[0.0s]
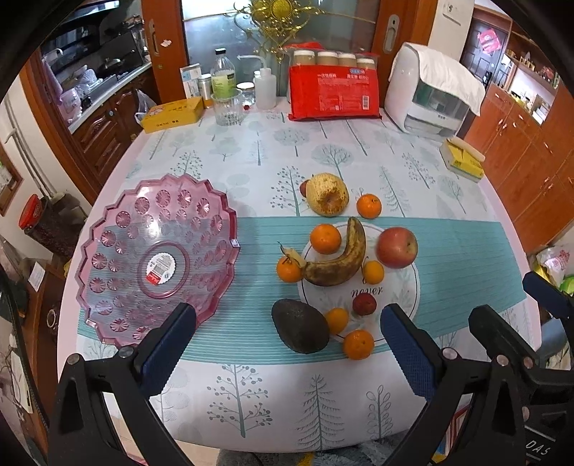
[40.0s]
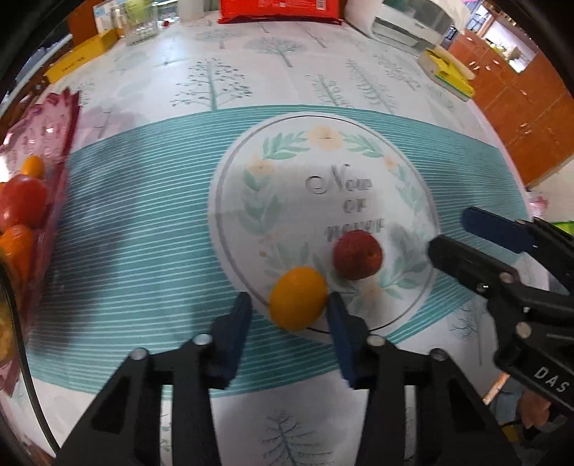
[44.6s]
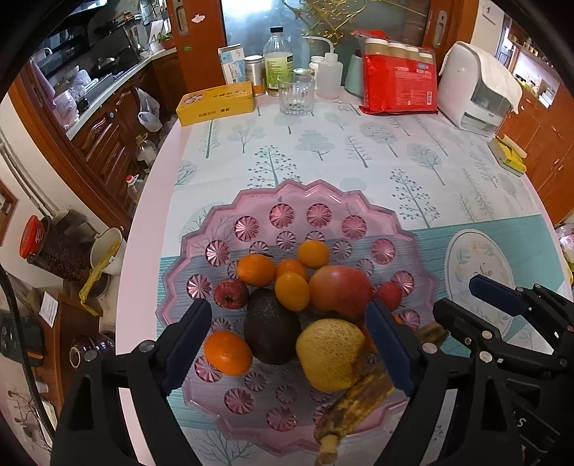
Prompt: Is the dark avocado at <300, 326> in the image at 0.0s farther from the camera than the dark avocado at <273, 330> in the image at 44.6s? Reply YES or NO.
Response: YES

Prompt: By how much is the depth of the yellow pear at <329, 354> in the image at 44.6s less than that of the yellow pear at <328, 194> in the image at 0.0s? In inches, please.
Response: 6.7

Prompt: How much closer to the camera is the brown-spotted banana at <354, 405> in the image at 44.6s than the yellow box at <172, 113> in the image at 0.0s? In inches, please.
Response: 14.0

